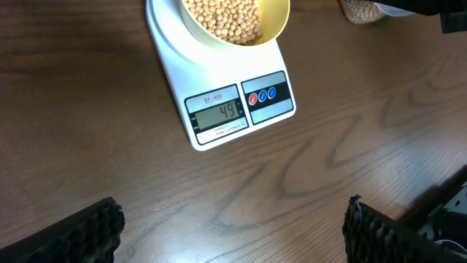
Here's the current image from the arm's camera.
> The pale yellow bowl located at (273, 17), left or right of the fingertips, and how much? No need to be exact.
4 cm right
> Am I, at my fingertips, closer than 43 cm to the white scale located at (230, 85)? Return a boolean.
true
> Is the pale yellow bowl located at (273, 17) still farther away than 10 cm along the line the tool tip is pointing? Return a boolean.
true
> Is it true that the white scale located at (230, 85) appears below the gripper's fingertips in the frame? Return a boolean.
false
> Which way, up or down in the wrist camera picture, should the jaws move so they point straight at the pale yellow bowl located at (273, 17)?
up
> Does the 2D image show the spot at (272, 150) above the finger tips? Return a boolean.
true
